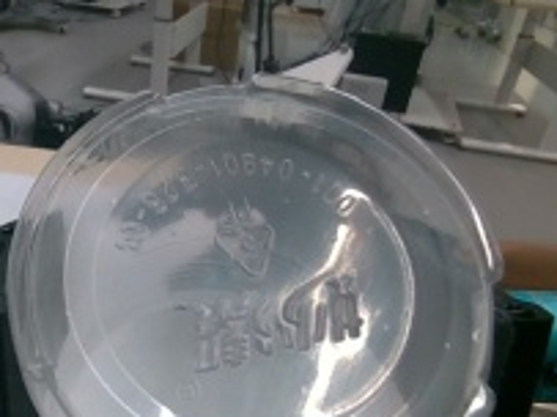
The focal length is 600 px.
So how far is the spot at pixel (544,9) from the spot at pixel (50,45)? Report lengths in m. Roughly is fine. Use a full sentence.

From the spot at pixel (544,9) to the spot at pixel (50,45) it is 2.6 m.

Work out how far the spot at pixel (45,58) is from the spot at pixel (374,89). Report lengths in m. Roughly is fine. Reply in plain English.

Straight-line distance, the spot at pixel (45,58) to the spot at pixel (374,89): 1.8 m.

Check the photo: how much farther is the spot at pixel (544,9) than the spot at pixel (31,347)? Report lengths in m. Roughly is fine. Use a full sentence.

The offset in depth of the spot at pixel (544,9) relative to the spot at pixel (31,347) is 2.6 m.

How far off is the spot at pixel (45,58) from whoever took this picture? Report lengths in m. Roughly is fine. Use a full sentence.

Measured from the camera, the spot at pixel (45,58) is 3.2 m away.

Please give distance of the spot at pixel (374,91) from the spot at pixel (31,347). Report lengths in m. Roughly is fine. Use a full sentence.

The direct distance between the spot at pixel (374,91) and the spot at pixel (31,347) works out to 2.8 m.

Tell me the distance from the viewpoint to the spot at pixel (465,94). Report lengths in m. Roughly is fine. Use a full sentence.

From the viewpoint of this photo, the spot at pixel (465,94) is 3.7 m away.

